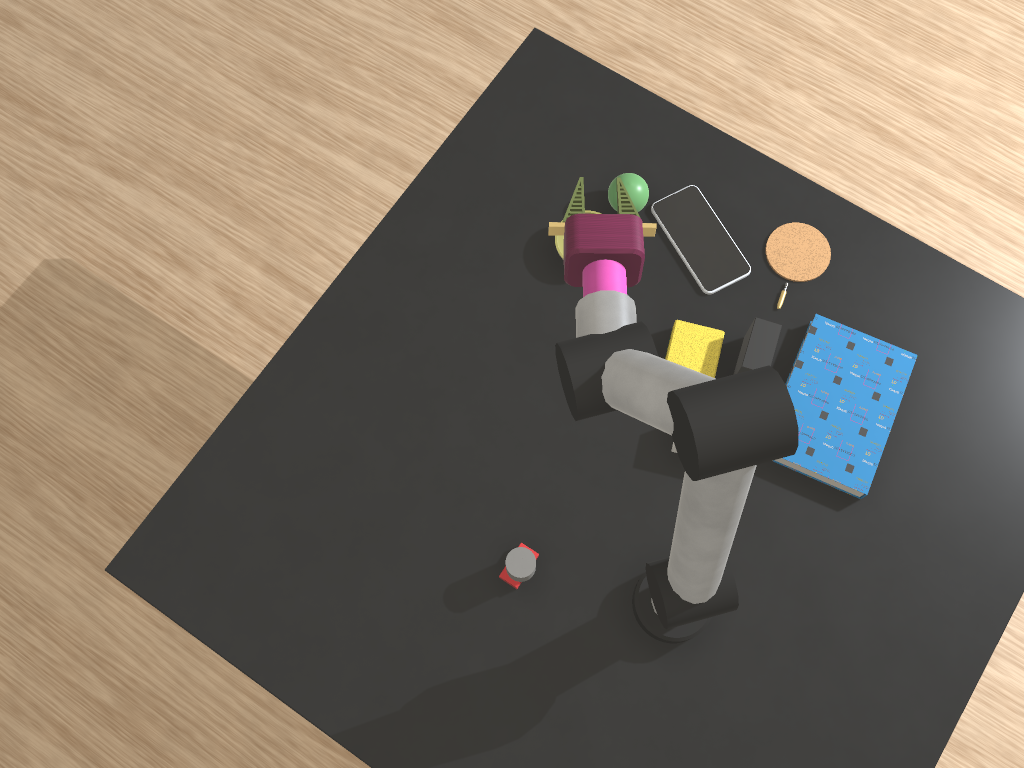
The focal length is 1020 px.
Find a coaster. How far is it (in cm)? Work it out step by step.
Location: (798, 252)
Endpoints: (766, 252), (830, 252)
Size in the image = 830 - 766 = 64 px
Physical size ≈ 8.8 cm
Distance from the camera = focal length × physical size / size in the image = 1020 × 8.8 / 64 = 140.2 cm
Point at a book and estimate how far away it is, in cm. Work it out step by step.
Location: (844, 403)
Endpoints: (812, 478), (864, 333)
Size in the image = √((864 - 812)² + (478 - 333)²) = 154 px
Physical size ≈ 21.0 cm
Distance from the camera = focal length × physical size / size in the image = 1020 × 21.0 / 154 = 139.1 cm
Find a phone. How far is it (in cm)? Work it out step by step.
Location: (700, 239)
Endpoints: (671, 194), (730, 284)
Size in the image = √((730 - 671)² + (284 - 194)²) = 108 px
Physical size ≈ 15.5 cm
Distance from the camera = focal length × physical size / size in the image = 1020 × 15.5 / 108 = 146.4 cm
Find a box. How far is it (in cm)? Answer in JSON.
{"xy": [758, 345], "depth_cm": 129.7}
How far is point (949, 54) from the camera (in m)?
2.382
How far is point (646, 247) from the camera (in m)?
1.420
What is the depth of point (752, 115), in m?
2.334
